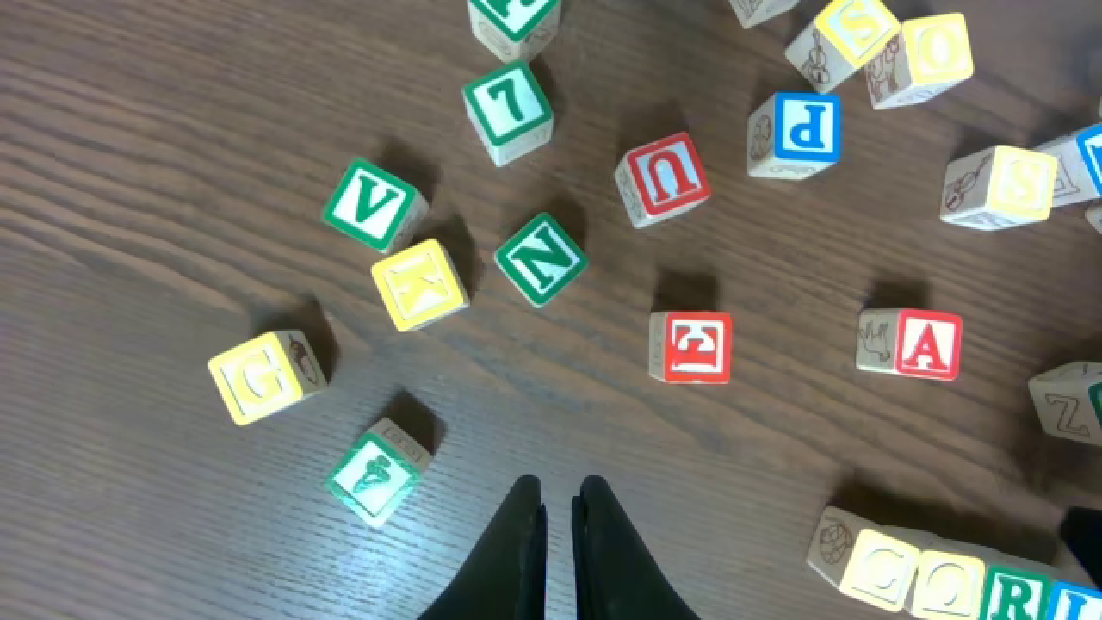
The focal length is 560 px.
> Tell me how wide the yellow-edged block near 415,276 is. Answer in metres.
0.031 m
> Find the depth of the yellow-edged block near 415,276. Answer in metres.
0.231 m
